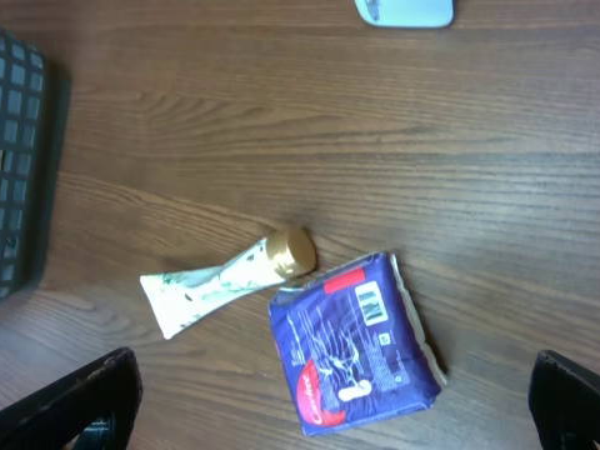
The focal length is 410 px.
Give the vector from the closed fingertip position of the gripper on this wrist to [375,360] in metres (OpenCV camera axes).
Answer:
(0.054, 0.075, 0.230)

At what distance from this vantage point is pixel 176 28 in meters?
0.517

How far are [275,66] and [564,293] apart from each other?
361 mm

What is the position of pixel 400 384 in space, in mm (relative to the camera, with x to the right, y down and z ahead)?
(80, 127, 317)

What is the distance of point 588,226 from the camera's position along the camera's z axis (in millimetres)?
308

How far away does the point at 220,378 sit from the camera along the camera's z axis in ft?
1.515

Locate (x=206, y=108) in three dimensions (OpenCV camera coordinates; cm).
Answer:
(-10.9, -13.8, 48.8)

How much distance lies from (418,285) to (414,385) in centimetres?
9.1

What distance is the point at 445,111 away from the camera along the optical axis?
36.3 cm

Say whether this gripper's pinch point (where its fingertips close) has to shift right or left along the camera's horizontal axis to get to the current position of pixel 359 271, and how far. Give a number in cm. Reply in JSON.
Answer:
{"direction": "right", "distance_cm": 4.3}

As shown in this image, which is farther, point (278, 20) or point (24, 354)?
point (24, 354)

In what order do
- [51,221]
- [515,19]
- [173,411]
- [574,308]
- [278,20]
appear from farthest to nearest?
[51,221]
[173,411]
[278,20]
[515,19]
[574,308]

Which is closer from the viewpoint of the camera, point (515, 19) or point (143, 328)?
point (515, 19)

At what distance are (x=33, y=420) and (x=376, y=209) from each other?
346 millimetres

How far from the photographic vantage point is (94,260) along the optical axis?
1.840ft

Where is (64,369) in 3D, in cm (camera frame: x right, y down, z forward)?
(-32.1, 19.8, 57.8)

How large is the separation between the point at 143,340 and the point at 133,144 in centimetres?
24.9

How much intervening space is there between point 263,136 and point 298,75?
0.248 ft

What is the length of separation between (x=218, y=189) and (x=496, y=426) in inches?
14.42

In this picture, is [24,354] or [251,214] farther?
[24,354]

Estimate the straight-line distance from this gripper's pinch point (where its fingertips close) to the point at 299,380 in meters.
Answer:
0.278

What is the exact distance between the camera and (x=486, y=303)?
0.340 m

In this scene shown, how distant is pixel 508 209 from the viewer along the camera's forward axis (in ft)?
1.102

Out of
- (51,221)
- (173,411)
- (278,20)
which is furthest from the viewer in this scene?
(51,221)

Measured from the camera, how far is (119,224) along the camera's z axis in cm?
54.3

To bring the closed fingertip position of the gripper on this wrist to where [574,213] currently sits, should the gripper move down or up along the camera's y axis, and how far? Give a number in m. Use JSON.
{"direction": "up", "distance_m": 0.044}

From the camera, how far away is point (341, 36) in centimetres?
41.4
